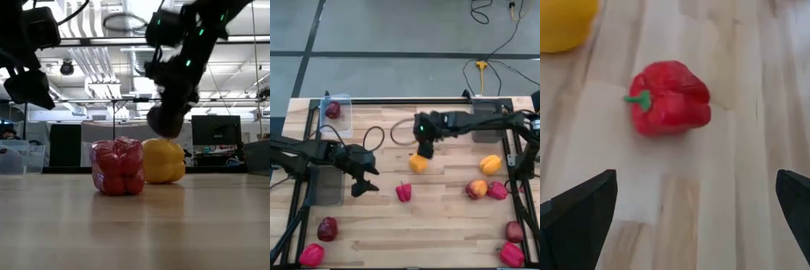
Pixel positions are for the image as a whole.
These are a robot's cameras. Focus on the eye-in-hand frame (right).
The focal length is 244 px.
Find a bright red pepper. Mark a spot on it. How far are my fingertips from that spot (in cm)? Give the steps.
Where the fingertips would meet: at (698, 179), depth ≈ 11.0 cm
Bright red pepper: at (668, 99), depth ≈ 19.9 cm
Ahead = object depth - fingertip depth = 19.9 - 11.0 = 8.9 cm
Right of the fingertips ≈ -1.6 cm
Down from the fingertips ≈ -5.0 cm
Straight-line distance = √(ahead² + right² + down²) = √(8.9² + (-1.6)² + (-5.0)²) = 10.3 cm
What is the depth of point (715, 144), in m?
0.275
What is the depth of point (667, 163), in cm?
24.4
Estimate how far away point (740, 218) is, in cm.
25.7
